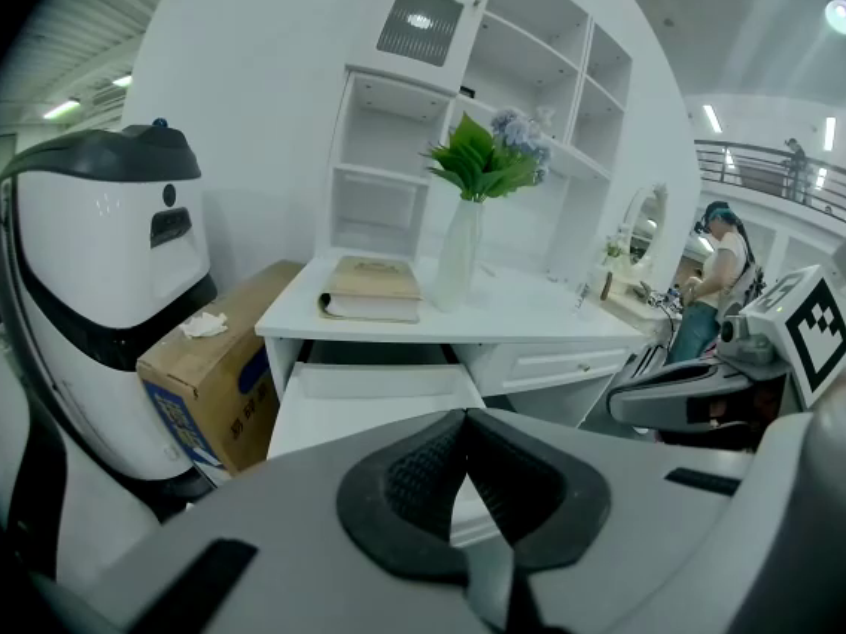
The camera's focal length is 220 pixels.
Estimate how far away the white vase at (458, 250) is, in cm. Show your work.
Actual span ≈ 20.1 cm
Endpoints: (447, 309), (469, 201)
Span in pixels = √((469 - 447)² + (309 - 201)²) = 110 px
Distance from the camera = focal length · actual span / span in pixels = 220 · 20.1 / 110 = 40.2 cm
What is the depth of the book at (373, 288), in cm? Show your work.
Actual span ≈ 14.9 cm
Endpoints: (326, 285), (418, 292)
Span in pixels = √((418 - 326)² + (292 - 285)²) = 92 px
Distance from the camera = focal length · actual span / span in pixels = 220 · 14.9 / 92 = 35.6 cm
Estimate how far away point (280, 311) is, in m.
0.298
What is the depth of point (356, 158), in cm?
66.5
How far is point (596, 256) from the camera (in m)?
1.262
